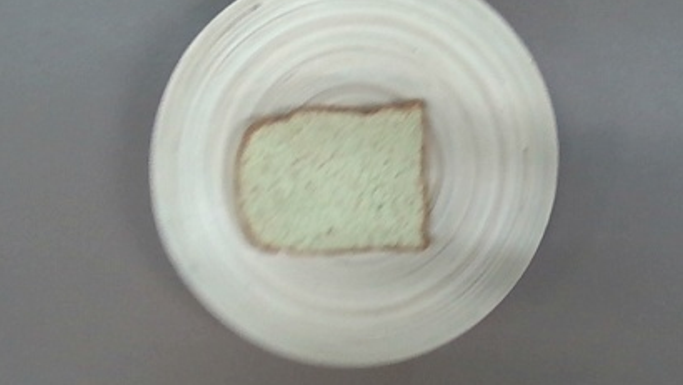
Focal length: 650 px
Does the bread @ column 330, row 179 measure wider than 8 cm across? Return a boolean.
True

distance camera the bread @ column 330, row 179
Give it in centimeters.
That's 48.2 cm.

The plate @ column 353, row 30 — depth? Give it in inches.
It's roughly 18.5 in from the lens.

